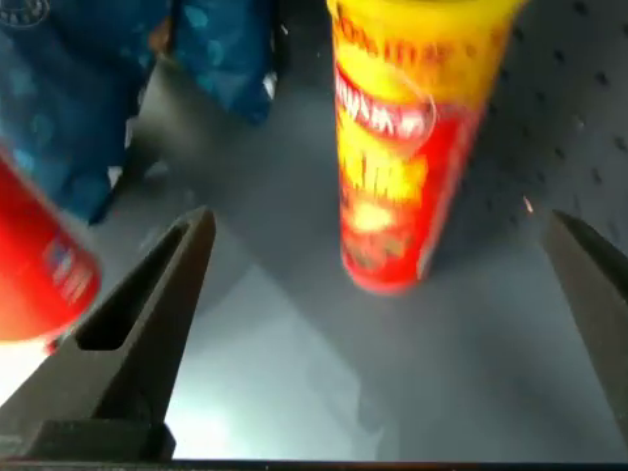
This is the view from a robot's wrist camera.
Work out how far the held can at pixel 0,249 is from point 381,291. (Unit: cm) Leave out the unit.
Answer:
21.6
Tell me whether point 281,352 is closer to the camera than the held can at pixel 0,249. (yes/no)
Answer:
No
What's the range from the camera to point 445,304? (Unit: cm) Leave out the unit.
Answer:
30.3
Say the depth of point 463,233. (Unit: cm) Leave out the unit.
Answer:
32.7
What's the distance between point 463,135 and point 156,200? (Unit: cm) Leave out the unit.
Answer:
27.4
